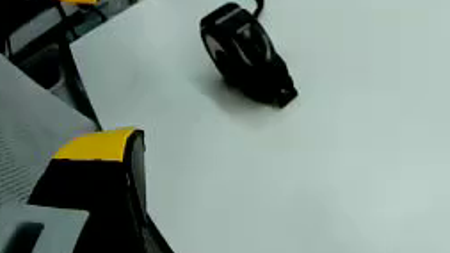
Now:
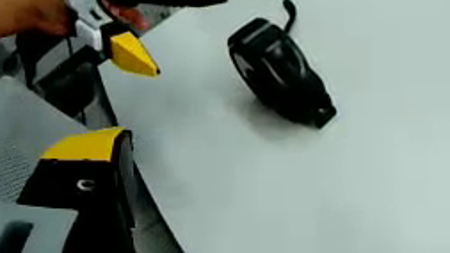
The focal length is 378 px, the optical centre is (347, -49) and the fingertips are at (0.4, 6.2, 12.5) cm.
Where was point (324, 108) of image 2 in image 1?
[286, 89]
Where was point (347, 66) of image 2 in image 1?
[314, 56]
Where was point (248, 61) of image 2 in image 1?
[218, 42]
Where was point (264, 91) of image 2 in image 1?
[230, 72]
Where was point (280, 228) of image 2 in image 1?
[243, 199]
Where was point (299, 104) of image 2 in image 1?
[263, 84]
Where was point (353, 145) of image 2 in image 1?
[319, 130]
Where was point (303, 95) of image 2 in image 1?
[267, 76]
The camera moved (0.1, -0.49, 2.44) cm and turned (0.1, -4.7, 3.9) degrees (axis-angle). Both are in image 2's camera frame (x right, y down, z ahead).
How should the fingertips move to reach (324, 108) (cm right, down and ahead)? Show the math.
In image 1: (286, 89)
Lens distortion: too large to triangulate
Estimated depth ≈ 30.5 cm
Right of the camera ≈ -1.9 cm
Down from the camera ≈ 13.5 cm
From the fingertips = (right, down, depth) - fingertips = (-1.9, 13.5, 30.5) - (0.4, 6.2, 12.5) = (-2.3, 7.3, 18.0) cm
Between the fingers? no
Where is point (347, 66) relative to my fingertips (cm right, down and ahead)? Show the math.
In image 1: (314, 56)
Lens distortion: too large to triangulate
Estimated depth ≈ 36.7 cm
Right of the camera ≈ 0.1 cm
Down from the camera ≈ 11.6 cm
From the fingertips = (right, down, depth) - fingertips = (0.1, 11.6, 36.7) - (0.4, 6.2, 12.5) = (-0.3, 5.4, 24.2) cm
Between the fingers? no
